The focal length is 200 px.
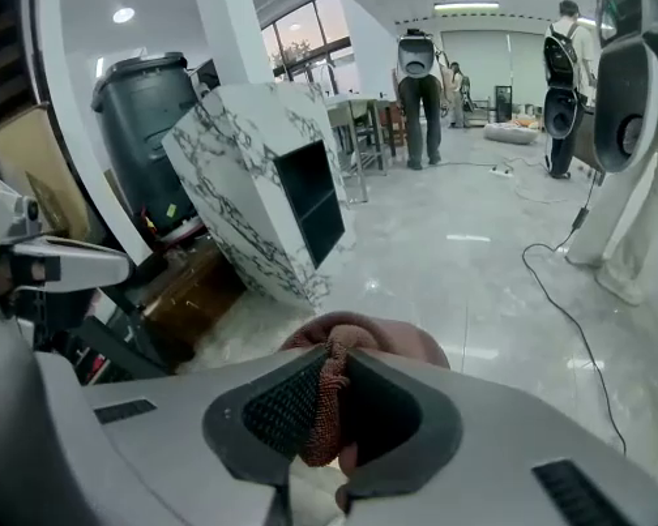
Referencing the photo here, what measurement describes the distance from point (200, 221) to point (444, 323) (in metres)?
1.243

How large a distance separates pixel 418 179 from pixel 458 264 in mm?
1202

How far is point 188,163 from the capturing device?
54.4 centimetres

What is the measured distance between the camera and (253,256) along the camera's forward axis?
73.2 centimetres

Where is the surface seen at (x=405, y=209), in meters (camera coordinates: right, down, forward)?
(0.532, -0.371, 1.290)

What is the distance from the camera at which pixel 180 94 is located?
28.71 inches

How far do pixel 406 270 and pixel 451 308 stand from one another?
0.265m

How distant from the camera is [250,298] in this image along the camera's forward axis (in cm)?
98.1

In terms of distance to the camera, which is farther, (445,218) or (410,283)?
(445,218)

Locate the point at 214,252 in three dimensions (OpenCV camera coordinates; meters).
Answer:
(-0.534, -0.044, 0.856)

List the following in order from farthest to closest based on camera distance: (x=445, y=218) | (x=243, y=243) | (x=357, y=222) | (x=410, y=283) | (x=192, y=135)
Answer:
(x=357, y=222), (x=445, y=218), (x=410, y=283), (x=243, y=243), (x=192, y=135)

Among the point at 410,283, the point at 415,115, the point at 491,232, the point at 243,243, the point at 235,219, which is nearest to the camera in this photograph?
the point at 235,219

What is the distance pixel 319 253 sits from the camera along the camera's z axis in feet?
2.491

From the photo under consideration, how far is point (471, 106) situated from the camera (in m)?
3.356

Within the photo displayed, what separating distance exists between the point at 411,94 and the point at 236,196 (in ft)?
6.216

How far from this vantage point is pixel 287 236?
60.1 cm

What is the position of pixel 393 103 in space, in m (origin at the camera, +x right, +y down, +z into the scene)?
(0.930, -2.320, 2.299)

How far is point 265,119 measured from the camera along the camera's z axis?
1.450ft

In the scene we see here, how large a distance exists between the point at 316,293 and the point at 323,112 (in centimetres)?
70.7

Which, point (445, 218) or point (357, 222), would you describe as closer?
point (445, 218)

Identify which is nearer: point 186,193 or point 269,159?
point 269,159

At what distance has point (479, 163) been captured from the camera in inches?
66.48

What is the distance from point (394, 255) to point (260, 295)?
0.709 metres
